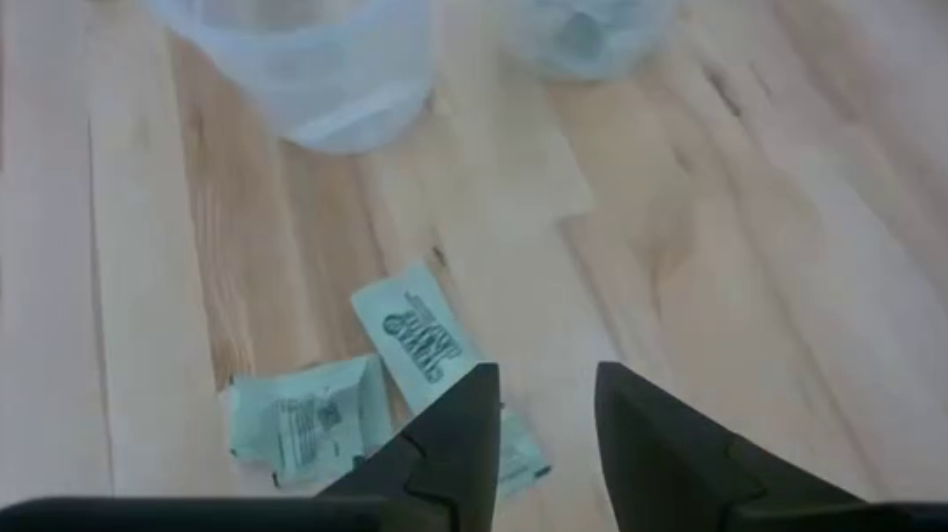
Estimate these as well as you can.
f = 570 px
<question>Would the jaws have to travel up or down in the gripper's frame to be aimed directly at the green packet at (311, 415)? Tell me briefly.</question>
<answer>The gripper should go down.</answer>
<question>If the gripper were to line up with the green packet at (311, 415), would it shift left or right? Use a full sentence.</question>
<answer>In the photo, the green packet at (311, 415) is found to the left of the gripper.</answer>
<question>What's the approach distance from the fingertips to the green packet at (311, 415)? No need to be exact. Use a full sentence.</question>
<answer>The forward distance from the fingertips along the gripper's axis to the green packet at (311, 415) is 9 centimeters.</answer>
